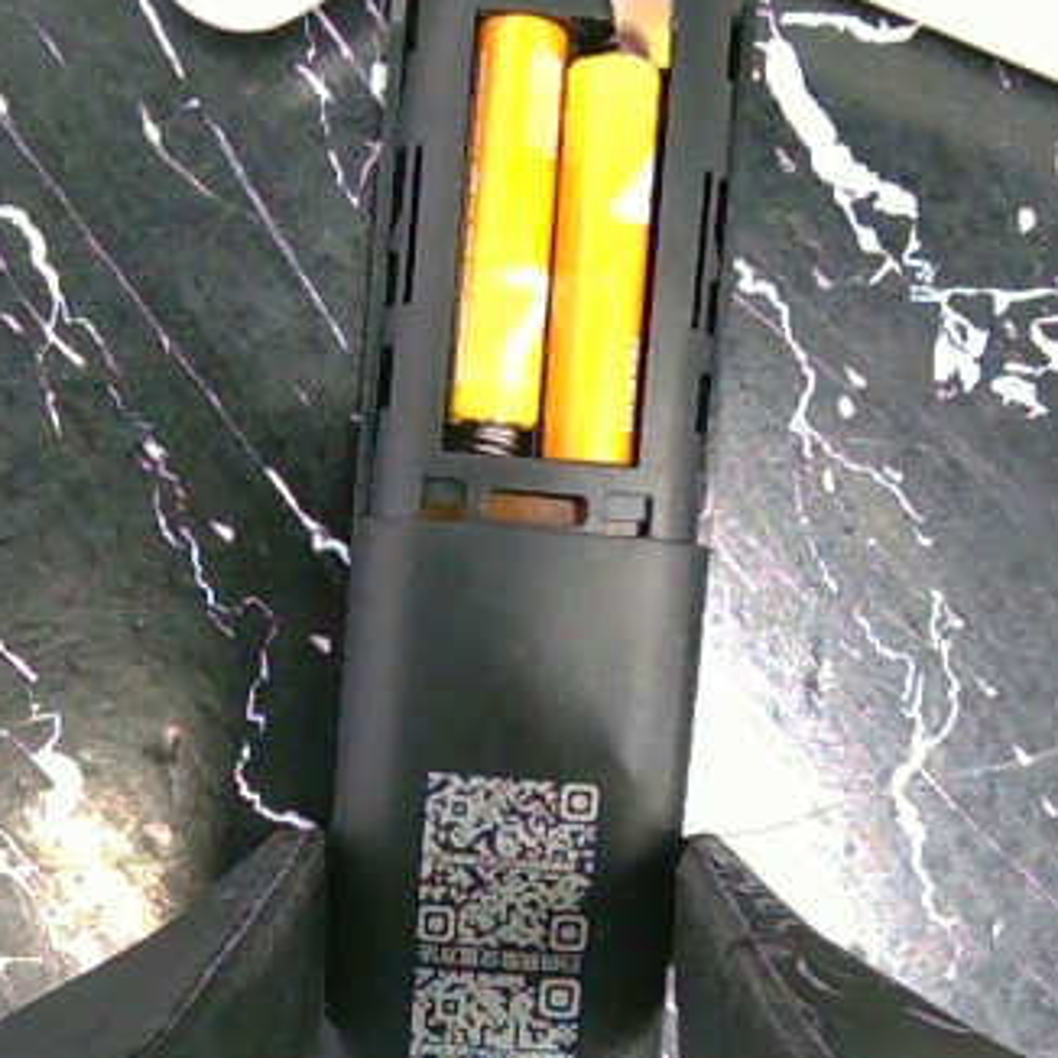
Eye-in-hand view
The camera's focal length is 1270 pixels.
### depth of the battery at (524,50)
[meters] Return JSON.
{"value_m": 0.132}

